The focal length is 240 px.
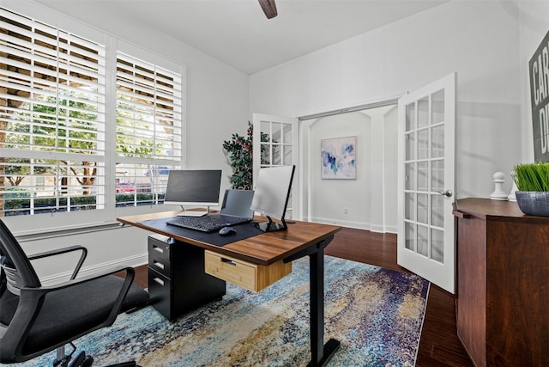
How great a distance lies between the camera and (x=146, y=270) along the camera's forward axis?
2.83 metres

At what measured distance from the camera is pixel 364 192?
195 inches

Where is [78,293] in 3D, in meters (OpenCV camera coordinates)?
(-0.98, 0.55, 1.20)

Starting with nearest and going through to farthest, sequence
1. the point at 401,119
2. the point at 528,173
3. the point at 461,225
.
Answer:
the point at 528,173 < the point at 461,225 < the point at 401,119

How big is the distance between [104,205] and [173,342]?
186 centimetres

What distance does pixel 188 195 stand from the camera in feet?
7.01

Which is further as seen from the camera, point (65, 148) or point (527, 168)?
point (65, 148)

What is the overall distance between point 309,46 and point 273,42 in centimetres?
54

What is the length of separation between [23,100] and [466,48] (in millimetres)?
4260

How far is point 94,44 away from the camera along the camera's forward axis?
260 cm

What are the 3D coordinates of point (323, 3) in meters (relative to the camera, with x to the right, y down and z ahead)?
(0.55, -1.98, 2.66)

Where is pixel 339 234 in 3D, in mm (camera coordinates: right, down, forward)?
(1220, 954, 4543)

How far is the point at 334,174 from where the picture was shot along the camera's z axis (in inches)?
209

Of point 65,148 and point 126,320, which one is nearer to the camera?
point 126,320

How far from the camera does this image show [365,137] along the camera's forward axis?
16.2 ft

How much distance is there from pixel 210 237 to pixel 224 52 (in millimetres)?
3312

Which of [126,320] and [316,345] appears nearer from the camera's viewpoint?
[316,345]

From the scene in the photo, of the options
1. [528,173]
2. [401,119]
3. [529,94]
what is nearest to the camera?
[528,173]

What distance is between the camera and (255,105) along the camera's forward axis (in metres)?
4.37

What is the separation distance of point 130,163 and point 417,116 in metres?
3.34

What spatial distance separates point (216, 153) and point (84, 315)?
306cm

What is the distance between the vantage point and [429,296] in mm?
2191

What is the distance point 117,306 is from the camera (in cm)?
109
